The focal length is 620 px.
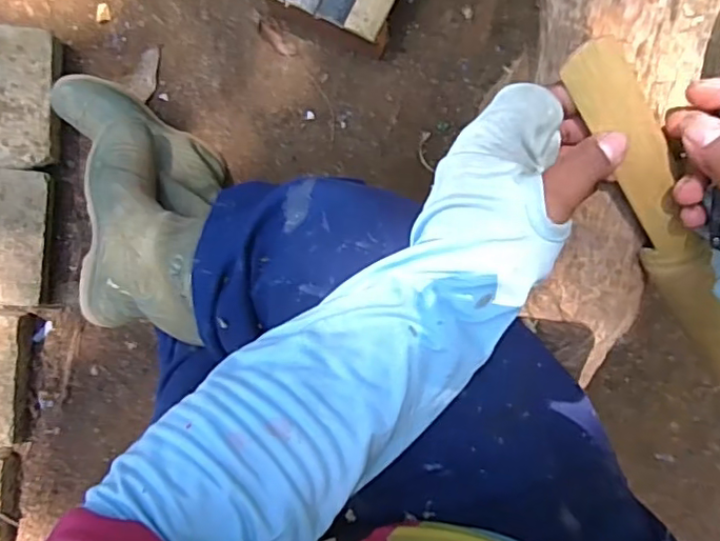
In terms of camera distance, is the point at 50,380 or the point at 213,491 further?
the point at 50,380

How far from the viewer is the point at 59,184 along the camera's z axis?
100.1cm

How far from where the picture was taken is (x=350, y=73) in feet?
3.17

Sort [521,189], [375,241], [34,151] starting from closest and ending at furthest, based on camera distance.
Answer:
[521,189] → [375,241] → [34,151]

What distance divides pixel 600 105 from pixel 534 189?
62 millimetres

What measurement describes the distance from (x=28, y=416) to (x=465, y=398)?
882 millimetres

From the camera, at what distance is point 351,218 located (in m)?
0.43

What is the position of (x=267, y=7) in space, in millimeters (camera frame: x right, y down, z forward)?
(-148, -413, 975)

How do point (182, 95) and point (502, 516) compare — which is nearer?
point (502, 516)

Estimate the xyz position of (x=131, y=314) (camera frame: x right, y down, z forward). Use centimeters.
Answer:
(-28.2, 5.4, 73.4)

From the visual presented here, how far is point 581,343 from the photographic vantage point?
434 mm

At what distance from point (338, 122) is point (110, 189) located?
377mm

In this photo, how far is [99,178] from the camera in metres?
0.78

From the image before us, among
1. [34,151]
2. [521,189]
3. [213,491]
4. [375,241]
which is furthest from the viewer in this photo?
[34,151]

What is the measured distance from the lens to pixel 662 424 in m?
0.97

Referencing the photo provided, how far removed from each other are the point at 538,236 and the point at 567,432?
0.491 ft

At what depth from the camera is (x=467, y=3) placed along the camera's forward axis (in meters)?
0.94

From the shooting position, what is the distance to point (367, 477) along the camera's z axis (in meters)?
0.35

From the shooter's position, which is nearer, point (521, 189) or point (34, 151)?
point (521, 189)

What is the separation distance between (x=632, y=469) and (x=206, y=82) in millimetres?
894

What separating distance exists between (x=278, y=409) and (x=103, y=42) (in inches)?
35.04

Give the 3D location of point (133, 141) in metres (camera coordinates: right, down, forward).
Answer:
(-0.294, -0.166, 0.779)

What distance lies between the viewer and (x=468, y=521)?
1.223ft
